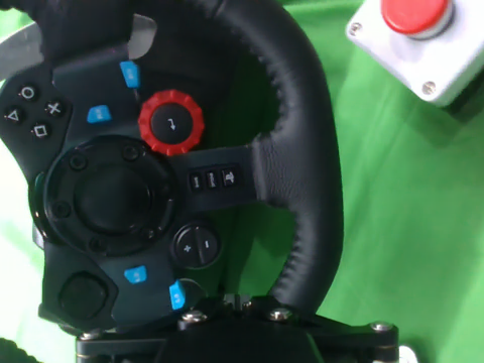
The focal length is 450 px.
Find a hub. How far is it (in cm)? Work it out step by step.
Position in the image: (111, 197)
Edge pixels: (44, 188), (174, 202)
Span in pixels = √((174 − 44)² + (202 − 188)²) = 131 px
True span ≈ 7.1 cm
Distance = focal length × true span ÷ span in pixels = 450 × 7.1 ÷ 131 = 24.4 cm
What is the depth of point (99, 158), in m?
0.249
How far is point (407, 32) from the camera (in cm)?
23.5
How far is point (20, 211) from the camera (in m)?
0.586
